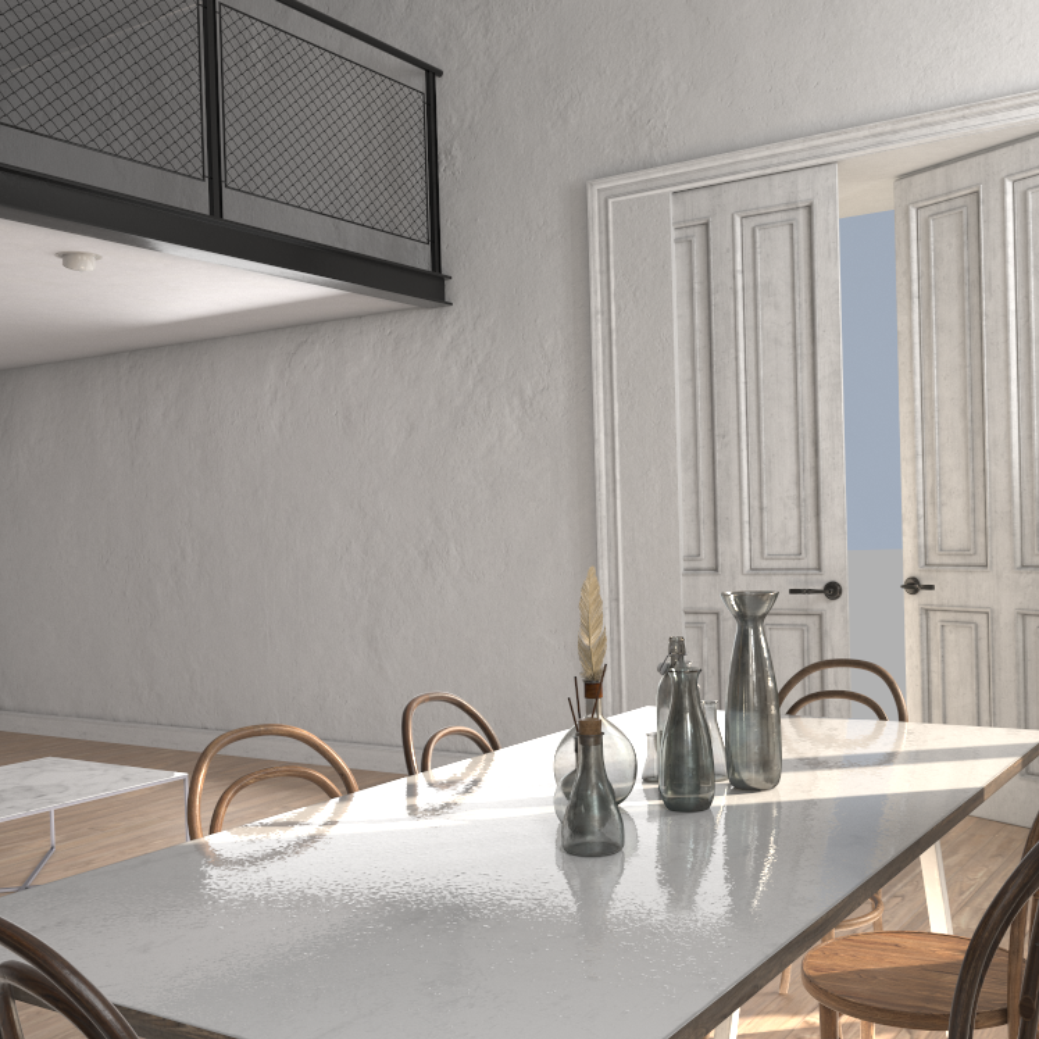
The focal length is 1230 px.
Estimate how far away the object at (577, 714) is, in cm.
211.0
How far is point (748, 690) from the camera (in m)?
2.357
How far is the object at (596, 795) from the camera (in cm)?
198.5
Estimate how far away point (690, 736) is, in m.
2.209
